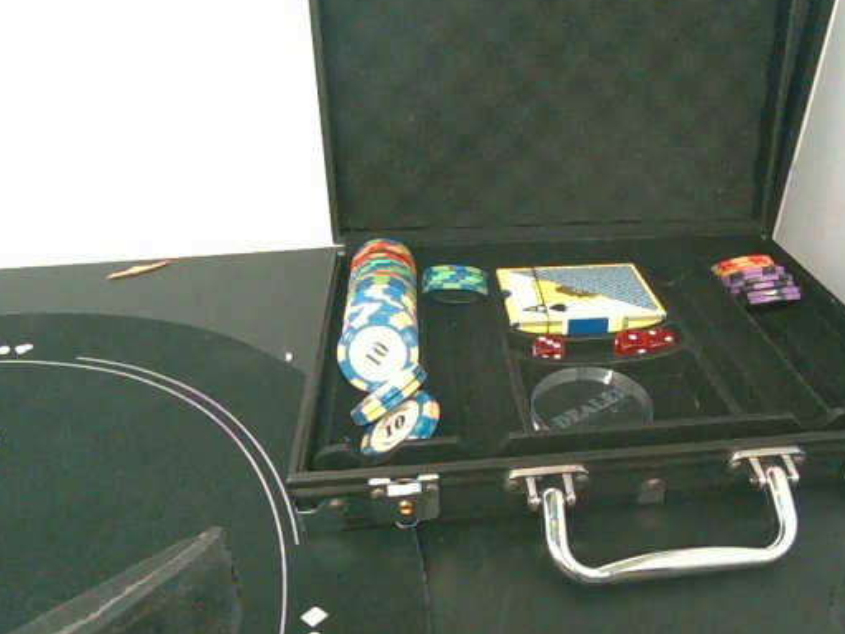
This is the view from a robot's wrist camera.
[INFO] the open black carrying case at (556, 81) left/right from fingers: right: 1.6 cm
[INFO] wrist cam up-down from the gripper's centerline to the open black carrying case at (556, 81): up: 4.5 cm
